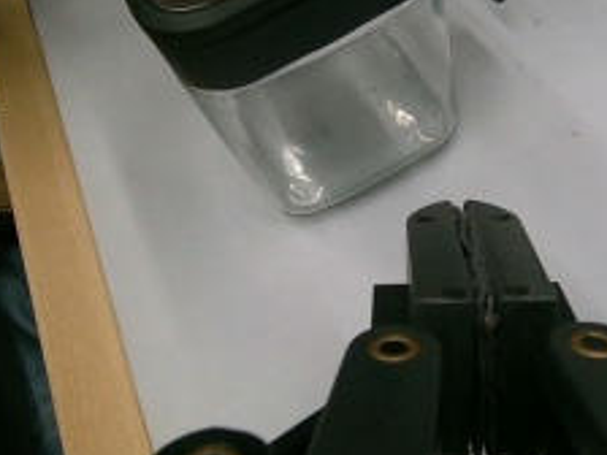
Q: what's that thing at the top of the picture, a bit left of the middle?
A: it looks like a clear container with a black lid.
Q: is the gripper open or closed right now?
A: it looks closed, with its two fingers pressed together.
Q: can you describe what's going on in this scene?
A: a black robot gripper reaches in from the bottom right over a white surface. there's a see-through container with a dark top ahead of it, partly cut off by the top of the picture. a light wooden edge runs down the left side.
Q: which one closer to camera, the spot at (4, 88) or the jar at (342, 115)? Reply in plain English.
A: The nearer one is the jar at (342, 115).
